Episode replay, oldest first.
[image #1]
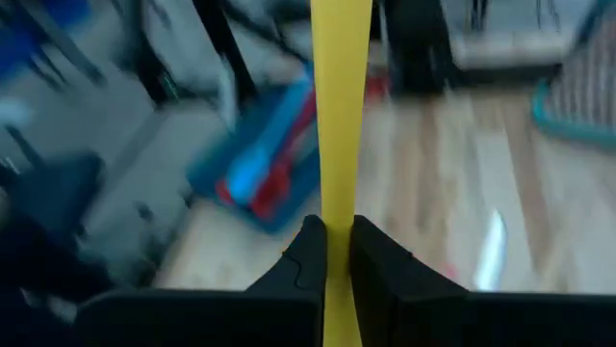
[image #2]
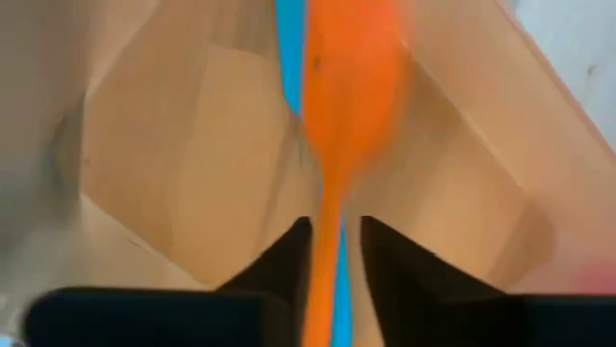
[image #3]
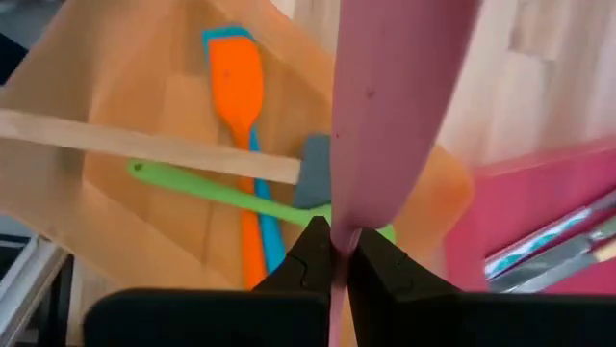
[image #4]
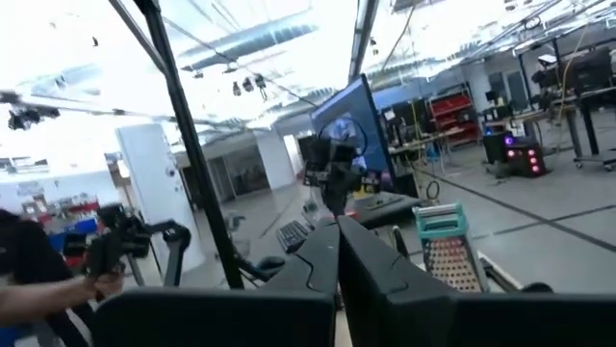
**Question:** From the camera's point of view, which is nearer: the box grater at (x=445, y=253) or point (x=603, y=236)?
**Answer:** The box grater at (x=445, y=253) is nearer.

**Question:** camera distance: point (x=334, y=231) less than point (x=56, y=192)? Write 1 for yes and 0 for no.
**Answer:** 1

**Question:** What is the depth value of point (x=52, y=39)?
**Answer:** Approximately 290.1 cm.

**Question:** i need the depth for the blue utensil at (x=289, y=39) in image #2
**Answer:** Estimated at 13.5 cm.

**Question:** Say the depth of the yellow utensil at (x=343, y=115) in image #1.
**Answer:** That's 7.9 cm.

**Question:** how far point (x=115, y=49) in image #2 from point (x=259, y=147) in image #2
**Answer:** About 7.7 cm, straight-line.

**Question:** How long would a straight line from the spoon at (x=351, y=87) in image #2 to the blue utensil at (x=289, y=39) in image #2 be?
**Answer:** approx 3.5 cm

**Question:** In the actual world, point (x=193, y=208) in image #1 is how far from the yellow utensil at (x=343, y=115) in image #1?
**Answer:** My estimate is 51.1 cm.

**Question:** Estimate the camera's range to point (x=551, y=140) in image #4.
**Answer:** It's 493.8 cm away.

